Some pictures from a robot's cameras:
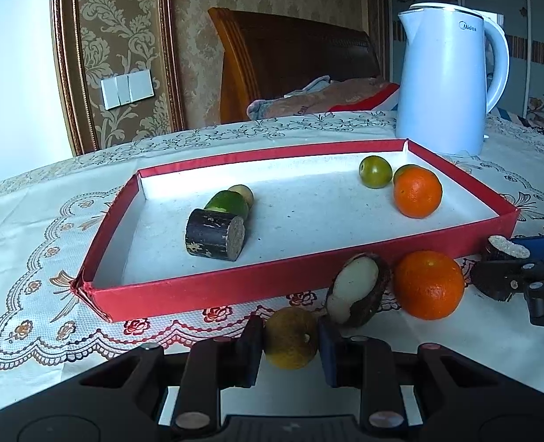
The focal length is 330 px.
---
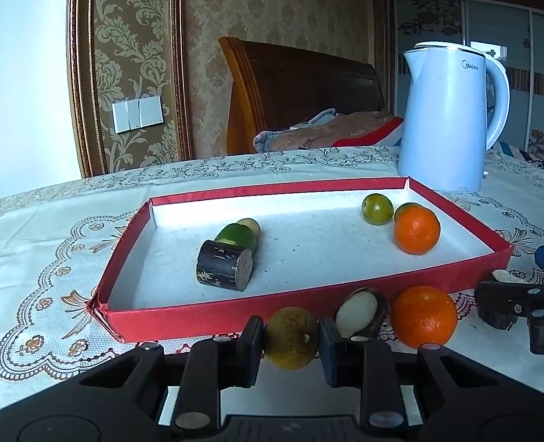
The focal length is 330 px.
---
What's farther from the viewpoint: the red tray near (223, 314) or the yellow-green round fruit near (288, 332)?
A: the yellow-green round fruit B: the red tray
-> B
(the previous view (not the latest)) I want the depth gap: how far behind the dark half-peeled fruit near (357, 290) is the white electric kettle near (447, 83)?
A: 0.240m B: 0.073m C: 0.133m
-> A
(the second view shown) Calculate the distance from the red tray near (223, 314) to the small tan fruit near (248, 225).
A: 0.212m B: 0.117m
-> B
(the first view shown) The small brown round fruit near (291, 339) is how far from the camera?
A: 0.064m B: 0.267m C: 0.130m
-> C
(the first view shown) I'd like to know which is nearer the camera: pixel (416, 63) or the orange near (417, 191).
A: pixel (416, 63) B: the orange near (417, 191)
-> B
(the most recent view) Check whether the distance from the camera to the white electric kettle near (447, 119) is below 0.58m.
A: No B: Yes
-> B
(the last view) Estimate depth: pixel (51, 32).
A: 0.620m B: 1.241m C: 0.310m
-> A
